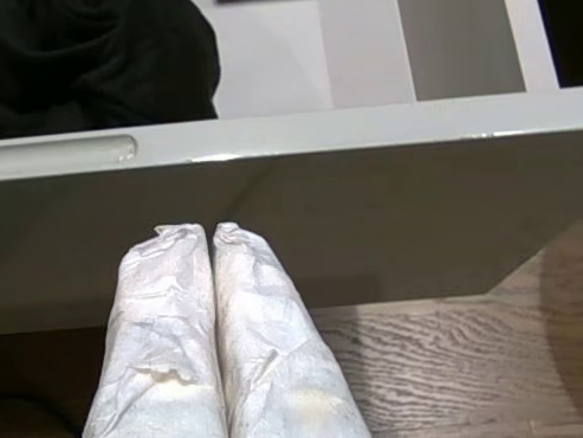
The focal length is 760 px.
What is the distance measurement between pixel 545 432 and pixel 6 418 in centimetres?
59.8

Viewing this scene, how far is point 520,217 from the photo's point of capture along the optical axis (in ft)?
1.369

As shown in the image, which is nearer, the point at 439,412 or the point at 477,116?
the point at 477,116

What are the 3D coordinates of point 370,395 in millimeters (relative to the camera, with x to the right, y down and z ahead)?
(86, 199, 869)

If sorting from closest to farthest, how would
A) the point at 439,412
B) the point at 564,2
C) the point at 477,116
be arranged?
1. the point at 477,116
2. the point at 439,412
3. the point at 564,2

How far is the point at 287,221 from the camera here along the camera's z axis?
0.377 metres

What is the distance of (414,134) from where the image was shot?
0.319 meters

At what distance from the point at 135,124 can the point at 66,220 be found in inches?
3.20

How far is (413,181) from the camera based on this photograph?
354 mm

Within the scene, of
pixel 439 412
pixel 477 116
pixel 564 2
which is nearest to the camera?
pixel 477 116

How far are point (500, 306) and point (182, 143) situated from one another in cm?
69.2

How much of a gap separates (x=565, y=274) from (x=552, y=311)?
0.167ft

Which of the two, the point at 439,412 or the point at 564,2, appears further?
the point at 564,2

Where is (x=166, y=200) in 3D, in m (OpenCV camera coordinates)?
(-0.055, -0.008, 0.331)

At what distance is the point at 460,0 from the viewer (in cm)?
46.7

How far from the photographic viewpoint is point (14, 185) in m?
0.296

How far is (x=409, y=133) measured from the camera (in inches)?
12.57

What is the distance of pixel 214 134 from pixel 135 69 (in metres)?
0.115

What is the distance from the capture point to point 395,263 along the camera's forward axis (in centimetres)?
46.6

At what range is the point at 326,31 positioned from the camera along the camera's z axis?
1.887ft

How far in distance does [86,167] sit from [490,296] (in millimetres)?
708

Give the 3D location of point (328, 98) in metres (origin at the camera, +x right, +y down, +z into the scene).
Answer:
(0.022, -0.082, 0.555)

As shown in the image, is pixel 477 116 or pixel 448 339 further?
pixel 448 339
